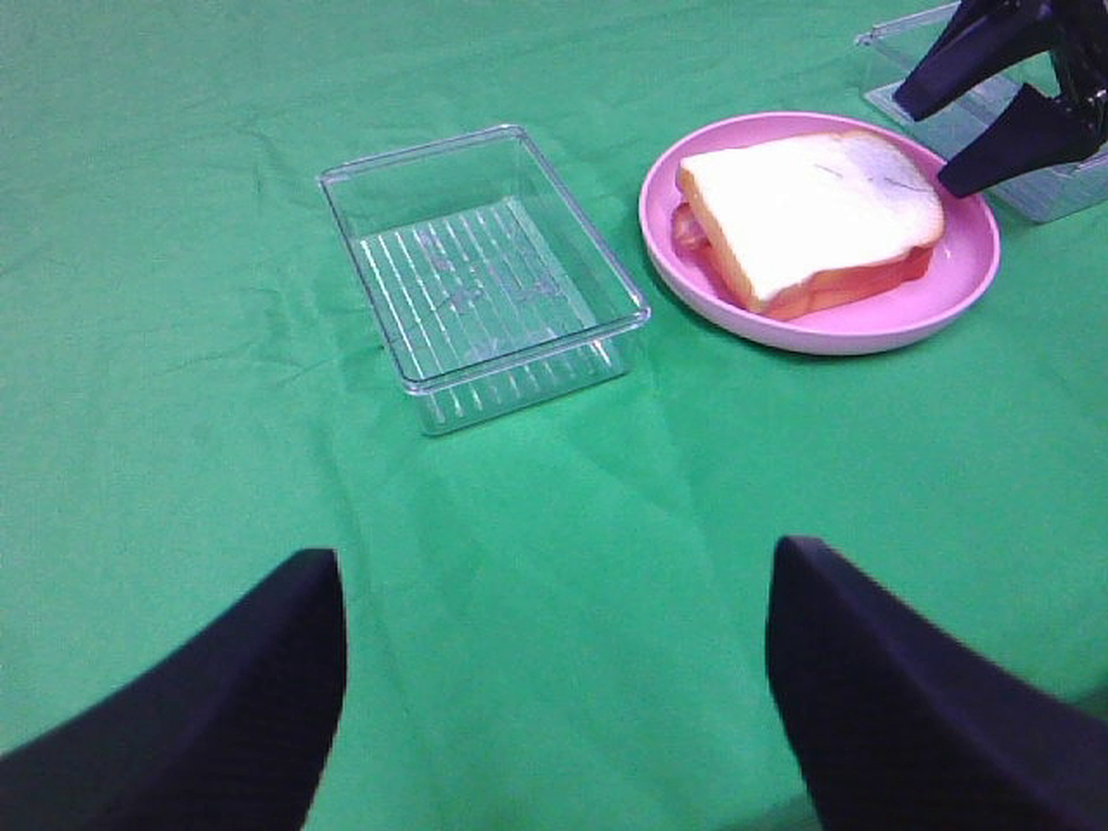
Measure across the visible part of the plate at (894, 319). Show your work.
True size ≈ 20.8 cm
Edge pixels: (640, 208), (998, 259)
Size in pixels = sqrt((998 - 640)^2 + (259 - 208)^2) = 362 px
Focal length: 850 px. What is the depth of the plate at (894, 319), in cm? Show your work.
Depth = focal length * true size / size in pixels = 850 * 20.8 / 362 = 48.8 cm
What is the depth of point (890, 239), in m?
0.502
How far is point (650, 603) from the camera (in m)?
0.387
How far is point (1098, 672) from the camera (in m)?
0.366
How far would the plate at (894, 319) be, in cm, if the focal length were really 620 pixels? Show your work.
Depth = focal length * true size / size in pixels = 620 * 20.8 / 362 = 35.6 cm
